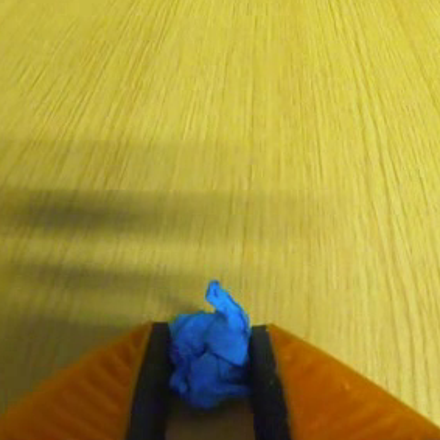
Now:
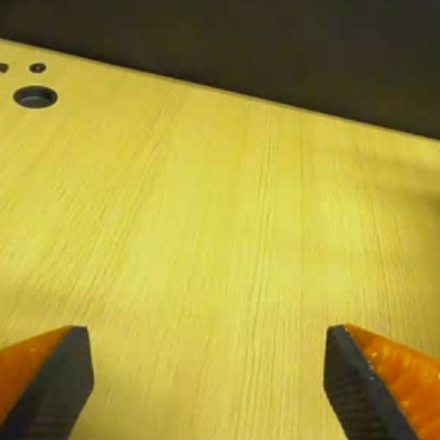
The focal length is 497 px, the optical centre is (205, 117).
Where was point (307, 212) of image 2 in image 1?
[418, 41]
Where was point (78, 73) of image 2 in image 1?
out of view
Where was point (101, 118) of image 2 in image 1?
out of view
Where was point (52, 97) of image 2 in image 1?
out of view
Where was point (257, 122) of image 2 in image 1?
out of view
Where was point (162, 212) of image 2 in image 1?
[191, 70]
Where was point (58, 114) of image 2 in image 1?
out of view
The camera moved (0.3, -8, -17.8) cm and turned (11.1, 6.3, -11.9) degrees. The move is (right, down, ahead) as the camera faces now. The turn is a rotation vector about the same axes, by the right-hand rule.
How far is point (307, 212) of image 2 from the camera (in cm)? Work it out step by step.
In image 1: (418, 41)
Lens distortion: too large to triangulate
Depth: about 48.9 cm
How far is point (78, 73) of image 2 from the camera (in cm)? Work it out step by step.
In image 1: out of view, so can't triangulate
Depth: about 64.2 cm
